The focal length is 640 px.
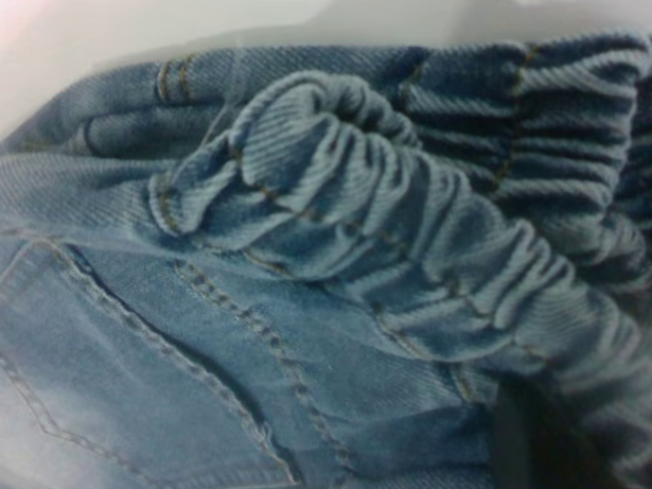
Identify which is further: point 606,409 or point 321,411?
point 321,411

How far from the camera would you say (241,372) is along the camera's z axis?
19.8 cm

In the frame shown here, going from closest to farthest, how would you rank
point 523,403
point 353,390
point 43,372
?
point 523,403
point 353,390
point 43,372

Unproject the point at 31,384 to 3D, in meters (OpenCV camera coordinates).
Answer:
(-0.125, 0.059, 0.272)

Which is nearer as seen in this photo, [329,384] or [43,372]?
[329,384]

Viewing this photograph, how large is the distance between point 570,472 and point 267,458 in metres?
0.15

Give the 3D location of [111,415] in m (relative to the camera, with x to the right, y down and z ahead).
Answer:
(-0.088, 0.070, 0.263)

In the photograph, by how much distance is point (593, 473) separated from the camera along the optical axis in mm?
91

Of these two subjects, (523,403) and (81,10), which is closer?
(523,403)

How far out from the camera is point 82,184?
17.0 centimetres

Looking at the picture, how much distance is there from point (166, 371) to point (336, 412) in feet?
0.22

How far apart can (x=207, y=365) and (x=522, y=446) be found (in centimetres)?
12.6

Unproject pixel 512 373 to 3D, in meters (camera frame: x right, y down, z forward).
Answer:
(0.039, 0.027, 0.134)

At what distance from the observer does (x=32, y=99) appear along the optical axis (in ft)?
0.72

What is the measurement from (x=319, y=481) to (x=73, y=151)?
12.8 cm

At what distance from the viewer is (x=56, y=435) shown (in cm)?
29.5

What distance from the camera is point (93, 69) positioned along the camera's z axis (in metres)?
0.20

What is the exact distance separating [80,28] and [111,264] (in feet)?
0.23

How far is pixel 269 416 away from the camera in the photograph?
0.675ft

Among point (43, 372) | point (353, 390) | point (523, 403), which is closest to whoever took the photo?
point (523, 403)

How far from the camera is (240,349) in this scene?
0.618 ft

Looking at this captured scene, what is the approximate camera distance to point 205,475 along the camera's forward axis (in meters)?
0.26

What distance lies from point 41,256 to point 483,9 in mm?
149
